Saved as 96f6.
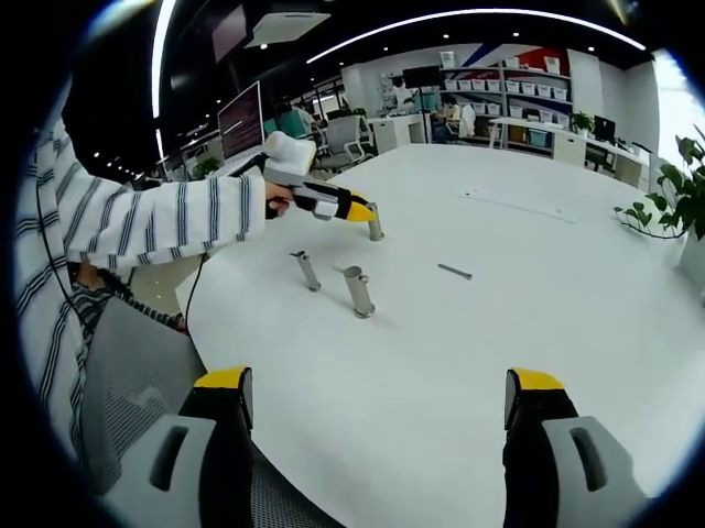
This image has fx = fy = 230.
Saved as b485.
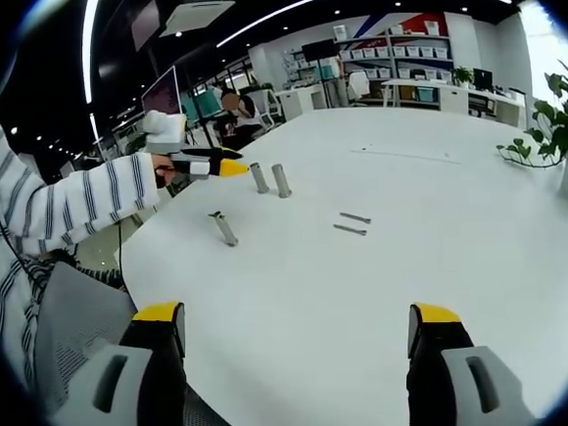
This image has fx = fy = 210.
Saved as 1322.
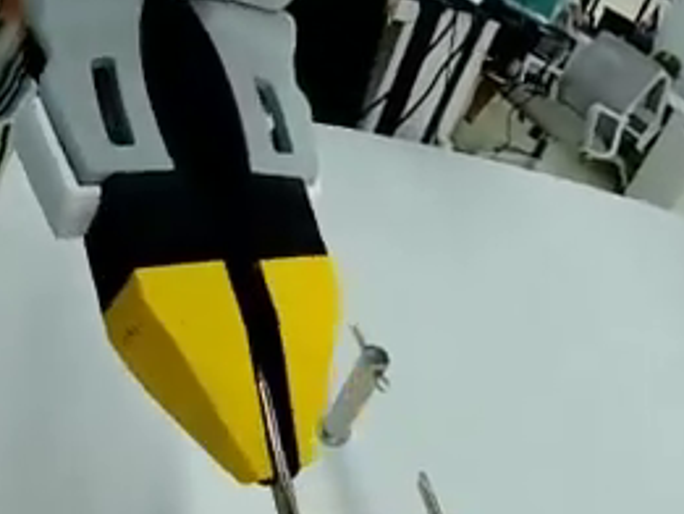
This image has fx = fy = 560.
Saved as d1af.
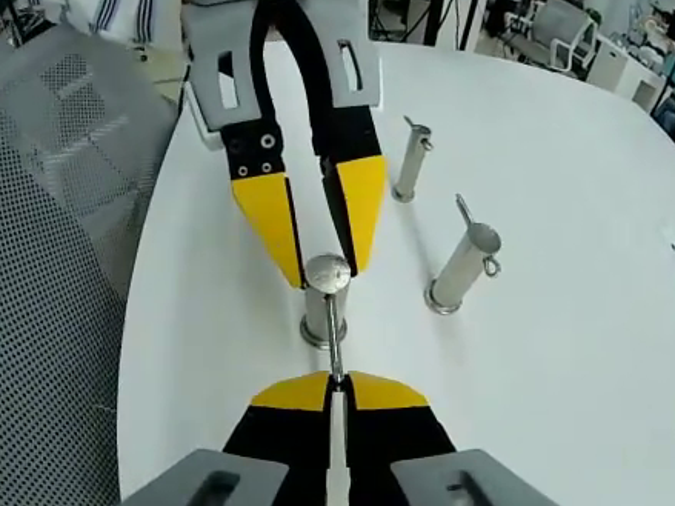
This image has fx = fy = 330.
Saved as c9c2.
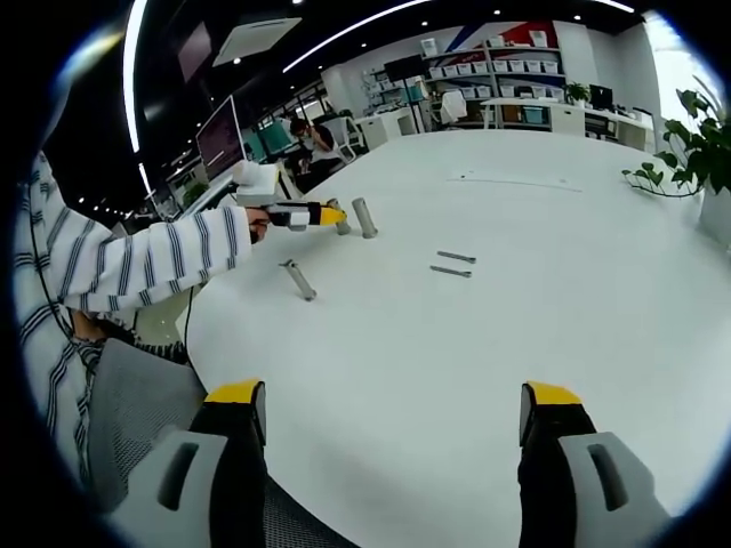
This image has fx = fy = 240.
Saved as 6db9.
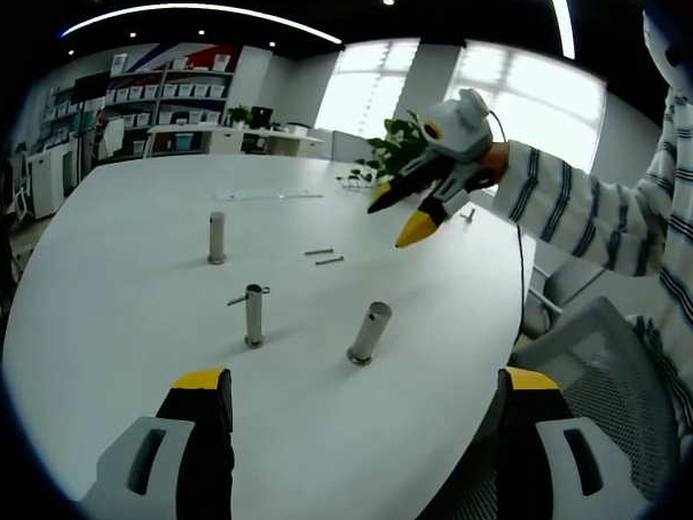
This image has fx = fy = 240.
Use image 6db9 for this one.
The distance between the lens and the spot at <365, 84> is 296.0 cm.
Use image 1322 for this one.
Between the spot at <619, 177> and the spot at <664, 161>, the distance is 37.1 cm.
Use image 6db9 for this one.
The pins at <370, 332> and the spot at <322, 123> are 429.3 cm apart.
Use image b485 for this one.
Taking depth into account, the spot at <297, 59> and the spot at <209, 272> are 611.2 cm apart.
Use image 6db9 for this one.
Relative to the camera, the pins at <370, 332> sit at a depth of 19.9 cm.
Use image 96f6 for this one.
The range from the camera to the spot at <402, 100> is 403.5 cm.
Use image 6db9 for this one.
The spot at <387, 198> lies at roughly 30.0 cm from the camera.
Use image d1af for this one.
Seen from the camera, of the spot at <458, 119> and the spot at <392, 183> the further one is the spot at <458, 119>.
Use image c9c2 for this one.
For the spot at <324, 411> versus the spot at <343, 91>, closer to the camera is the spot at <324, 411>.
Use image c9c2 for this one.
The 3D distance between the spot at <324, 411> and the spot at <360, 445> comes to 4.8 cm.
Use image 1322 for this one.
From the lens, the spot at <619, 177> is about 331.3 cm away.
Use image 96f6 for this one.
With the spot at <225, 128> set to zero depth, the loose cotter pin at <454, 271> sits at -36.7 cm.
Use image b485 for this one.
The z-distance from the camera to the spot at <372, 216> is 29.4 cm.
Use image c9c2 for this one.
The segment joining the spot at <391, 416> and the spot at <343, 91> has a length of 640.6 cm.
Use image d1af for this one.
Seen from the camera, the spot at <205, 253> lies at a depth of 20.9 cm.
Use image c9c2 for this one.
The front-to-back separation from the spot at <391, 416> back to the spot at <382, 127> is 271.6 cm.
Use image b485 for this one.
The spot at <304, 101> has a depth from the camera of 312.9 cm.
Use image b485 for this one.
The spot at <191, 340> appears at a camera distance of 20.4 cm.
